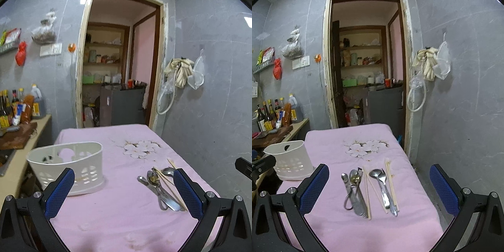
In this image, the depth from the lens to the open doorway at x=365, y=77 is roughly 212.0 centimetres.
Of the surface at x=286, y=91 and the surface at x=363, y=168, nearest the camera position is the surface at x=363, y=168.
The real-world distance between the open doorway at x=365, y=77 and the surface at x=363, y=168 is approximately 203.6 centimetres.
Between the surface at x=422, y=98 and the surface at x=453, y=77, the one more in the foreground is the surface at x=453, y=77.
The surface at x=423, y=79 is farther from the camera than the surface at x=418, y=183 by 52.0 centimetres.
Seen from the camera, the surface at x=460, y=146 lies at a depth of 61.7 centimetres.
